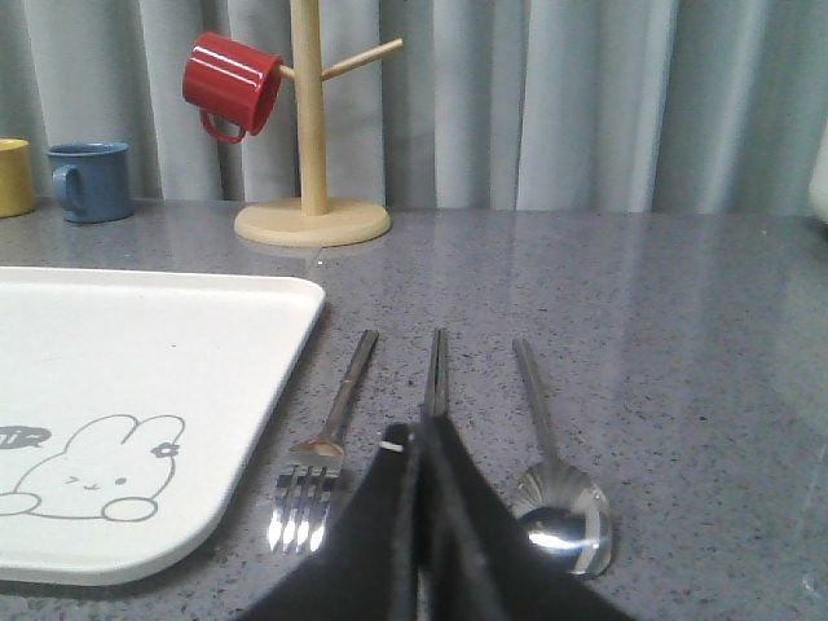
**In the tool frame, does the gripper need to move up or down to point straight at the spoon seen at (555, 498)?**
down

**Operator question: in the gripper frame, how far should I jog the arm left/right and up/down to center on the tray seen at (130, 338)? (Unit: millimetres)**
173 left, 88 down

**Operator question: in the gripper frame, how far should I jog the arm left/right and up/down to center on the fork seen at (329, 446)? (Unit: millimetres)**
40 left, 91 down

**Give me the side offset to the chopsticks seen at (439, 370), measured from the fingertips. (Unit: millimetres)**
12 right

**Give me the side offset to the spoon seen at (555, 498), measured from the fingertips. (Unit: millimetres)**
54 right

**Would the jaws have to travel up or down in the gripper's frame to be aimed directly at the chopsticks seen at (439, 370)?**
down

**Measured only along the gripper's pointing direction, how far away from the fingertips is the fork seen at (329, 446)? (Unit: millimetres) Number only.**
143

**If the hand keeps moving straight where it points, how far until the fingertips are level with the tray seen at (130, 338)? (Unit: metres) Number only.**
0.251

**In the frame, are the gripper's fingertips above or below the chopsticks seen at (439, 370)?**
below

